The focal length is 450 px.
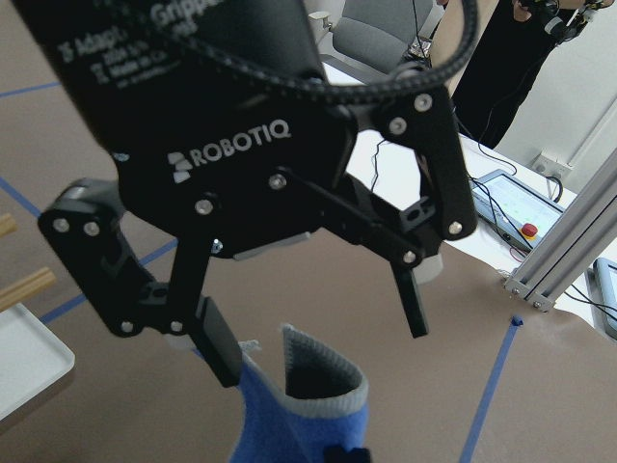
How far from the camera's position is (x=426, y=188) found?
15.0 cm

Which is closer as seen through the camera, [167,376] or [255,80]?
[255,80]

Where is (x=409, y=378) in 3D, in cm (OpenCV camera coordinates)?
(11.0, 16.4, 49.3)

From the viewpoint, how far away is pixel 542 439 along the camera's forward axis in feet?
1.574

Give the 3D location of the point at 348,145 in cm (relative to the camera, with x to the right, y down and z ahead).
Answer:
(1.1, -2.4, 12.8)

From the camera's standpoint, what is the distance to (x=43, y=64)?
0.795 metres

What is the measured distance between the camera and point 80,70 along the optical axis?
10.6cm

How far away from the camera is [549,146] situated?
223.5 centimetres

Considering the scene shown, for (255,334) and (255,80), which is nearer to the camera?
(255,80)

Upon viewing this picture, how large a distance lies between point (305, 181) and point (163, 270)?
425 millimetres

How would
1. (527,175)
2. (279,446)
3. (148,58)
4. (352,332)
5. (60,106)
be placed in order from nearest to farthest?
(148,58), (279,446), (352,332), (60,106), (527,175)

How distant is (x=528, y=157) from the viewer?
7.563 feet

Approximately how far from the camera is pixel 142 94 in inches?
4.38

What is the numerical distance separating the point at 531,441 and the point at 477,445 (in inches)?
2.69

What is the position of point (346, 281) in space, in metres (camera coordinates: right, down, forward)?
(0.048, 0.067, 0.582)

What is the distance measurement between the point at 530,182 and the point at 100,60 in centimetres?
124.9

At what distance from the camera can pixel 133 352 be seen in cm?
43.3

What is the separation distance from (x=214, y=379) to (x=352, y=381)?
28.5cm

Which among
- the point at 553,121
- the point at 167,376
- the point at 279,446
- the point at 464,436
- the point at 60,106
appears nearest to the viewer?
the point at 279,446

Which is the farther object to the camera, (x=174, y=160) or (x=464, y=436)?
(x=464, y=436)

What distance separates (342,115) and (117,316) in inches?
4.09

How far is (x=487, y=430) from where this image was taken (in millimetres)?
470

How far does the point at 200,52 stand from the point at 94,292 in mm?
89
